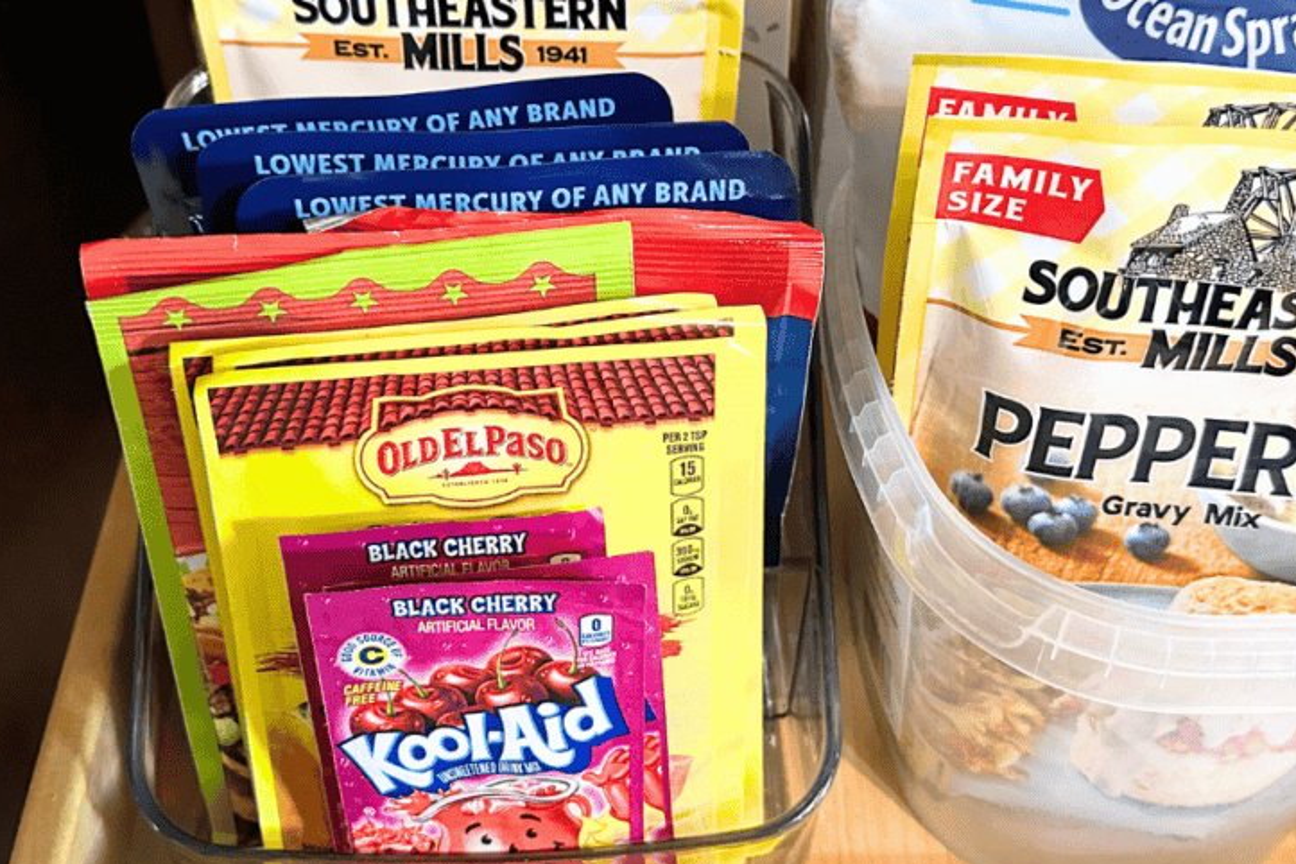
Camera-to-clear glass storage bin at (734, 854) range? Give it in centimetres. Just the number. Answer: 40
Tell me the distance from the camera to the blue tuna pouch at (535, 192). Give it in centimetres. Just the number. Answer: 37
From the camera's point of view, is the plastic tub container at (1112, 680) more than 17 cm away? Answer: Yep
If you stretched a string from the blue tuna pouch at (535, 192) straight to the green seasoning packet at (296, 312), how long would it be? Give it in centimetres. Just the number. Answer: 6
